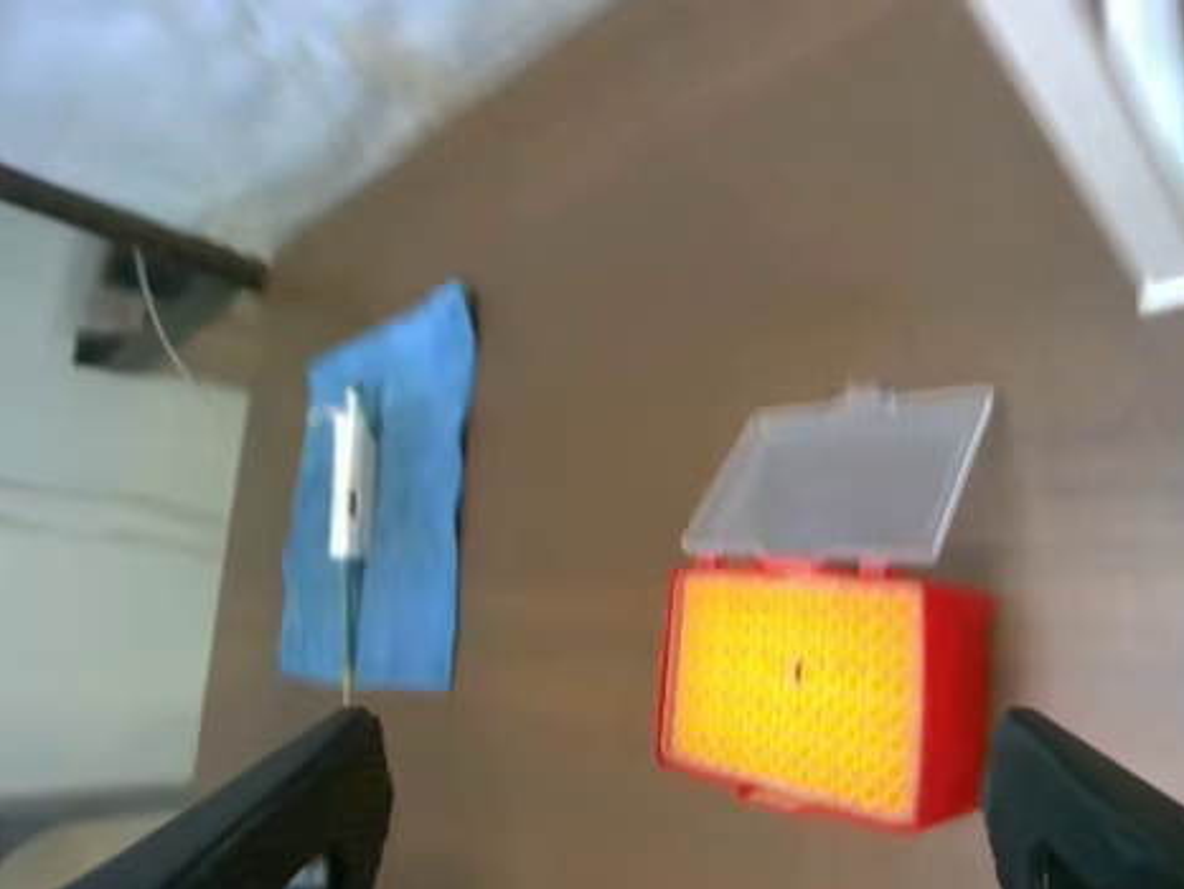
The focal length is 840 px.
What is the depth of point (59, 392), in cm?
143.7
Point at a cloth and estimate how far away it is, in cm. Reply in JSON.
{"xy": [410, 364], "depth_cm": 69.0}
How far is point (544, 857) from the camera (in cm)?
47.8
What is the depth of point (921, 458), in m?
0.346
